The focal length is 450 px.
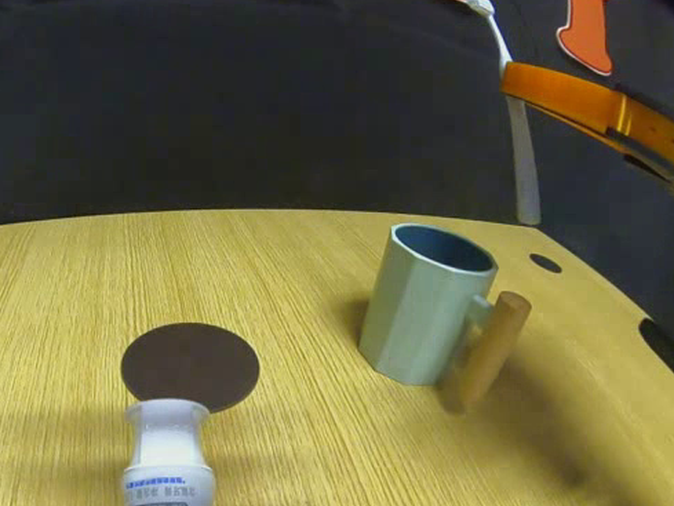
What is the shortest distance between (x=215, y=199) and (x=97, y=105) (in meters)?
0.20

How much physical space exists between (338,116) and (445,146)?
0.15 m

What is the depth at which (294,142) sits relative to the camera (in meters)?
0.55

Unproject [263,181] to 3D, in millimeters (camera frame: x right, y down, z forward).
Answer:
(-86, -104, 552)

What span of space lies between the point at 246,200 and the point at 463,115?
0.33 metres

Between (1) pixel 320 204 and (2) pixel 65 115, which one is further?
(1) pixel 320 204

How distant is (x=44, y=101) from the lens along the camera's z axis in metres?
0.41

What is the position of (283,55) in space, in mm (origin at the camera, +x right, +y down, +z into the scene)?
(-39, -280, 501)

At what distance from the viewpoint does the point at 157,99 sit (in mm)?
463

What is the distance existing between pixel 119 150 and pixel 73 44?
16.7 centimetres

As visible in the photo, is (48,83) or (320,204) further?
(320,204)

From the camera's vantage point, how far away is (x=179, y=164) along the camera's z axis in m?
0.50

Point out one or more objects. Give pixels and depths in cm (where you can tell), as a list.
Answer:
- cup [425, 304]
- toothpaste [168, 497]: 9.5 cm

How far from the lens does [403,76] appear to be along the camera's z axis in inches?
20.47

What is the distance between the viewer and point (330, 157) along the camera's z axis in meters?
0.57

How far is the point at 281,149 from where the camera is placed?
0.55m

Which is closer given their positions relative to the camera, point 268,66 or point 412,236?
point 412,236

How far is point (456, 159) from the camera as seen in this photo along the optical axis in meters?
0.59
